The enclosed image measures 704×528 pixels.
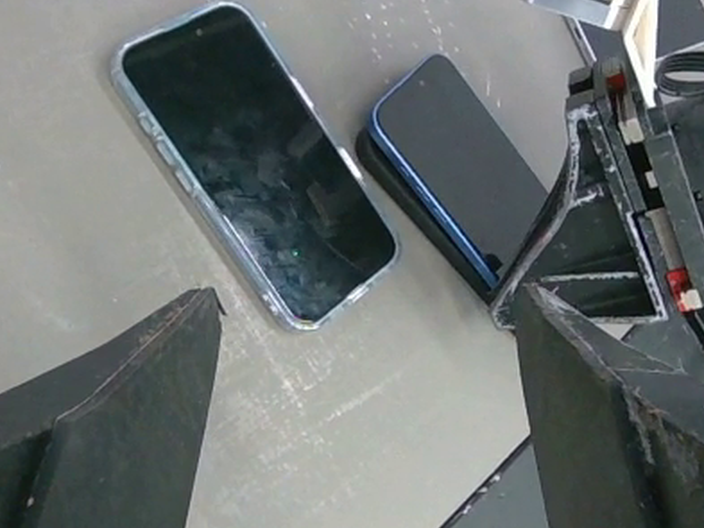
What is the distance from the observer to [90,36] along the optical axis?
29.9cm

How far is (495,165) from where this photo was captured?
1.251ft

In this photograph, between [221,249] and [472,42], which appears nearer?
[221,249]

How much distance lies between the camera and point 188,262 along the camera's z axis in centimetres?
30.1

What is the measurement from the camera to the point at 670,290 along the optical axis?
0.285 metres

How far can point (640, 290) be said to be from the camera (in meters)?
0.299

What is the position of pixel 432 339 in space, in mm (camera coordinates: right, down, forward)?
(40, 37, 353)

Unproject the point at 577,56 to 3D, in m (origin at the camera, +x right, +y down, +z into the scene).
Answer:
(0.149, -0.137, 0.452)

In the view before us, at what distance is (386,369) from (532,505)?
0.106 metres

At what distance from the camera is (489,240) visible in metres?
0.369

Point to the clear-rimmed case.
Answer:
[257,165]

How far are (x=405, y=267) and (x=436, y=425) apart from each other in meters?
0.078

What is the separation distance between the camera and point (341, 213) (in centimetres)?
33.1

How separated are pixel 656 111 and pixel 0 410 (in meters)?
0.236

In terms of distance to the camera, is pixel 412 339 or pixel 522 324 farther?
pixel 412 339

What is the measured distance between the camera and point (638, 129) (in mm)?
253

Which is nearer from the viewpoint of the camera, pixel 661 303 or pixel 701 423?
pixel 701 423

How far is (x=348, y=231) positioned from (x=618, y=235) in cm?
12.0
